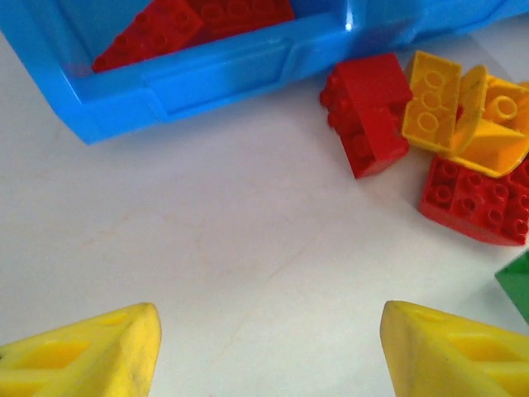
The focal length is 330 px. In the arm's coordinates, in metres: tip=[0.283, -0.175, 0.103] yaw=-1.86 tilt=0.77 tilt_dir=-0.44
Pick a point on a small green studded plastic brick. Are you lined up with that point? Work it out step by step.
Small green studded plastic brick: at (513, 277)
Going straight down, the gripper lands at: (248, 311)
Error right in the image ≈ 0.142 m
Error up in the image ≈ 0.015 m
Image right, in the arm's axes = (cos(yaw), sin(yaw)) = (cos(-1.86), sin(-1.86)) = (-0.285, -0.958)
Image up, in the arm's axes = (-sin(yaw), cos(yaw)) = (0.958, -0.285)
Move = error right × image right + error up × image up = 0.142 × (-0.285, -0.958) + 0.015 × (0.958, -0.285) = (-0.026, -0.140) m
Target = tip + move = (0.283, -0.175) + (-0.026, -0.140) = (0.257, -0.315) m
Distance to move = √((-0.026)² + (-0.140)²) = 0.142 m
Lined up (within 0.02 m)? 0.142 ≥ 0.02, so no
